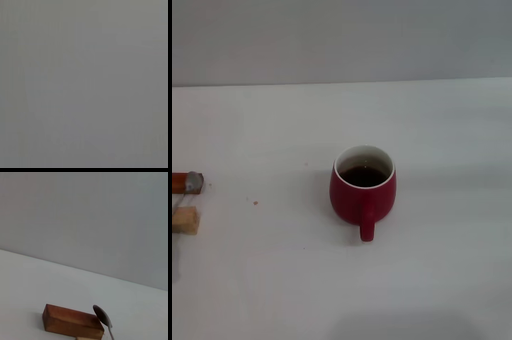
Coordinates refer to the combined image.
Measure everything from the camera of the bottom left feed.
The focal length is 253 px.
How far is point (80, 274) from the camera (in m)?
0.492
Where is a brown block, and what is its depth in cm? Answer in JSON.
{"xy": [71, 321], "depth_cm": 25.4}
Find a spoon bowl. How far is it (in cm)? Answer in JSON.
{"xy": [103, 316], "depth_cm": 27.6}
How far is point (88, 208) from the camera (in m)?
0.482
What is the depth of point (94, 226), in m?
0.497
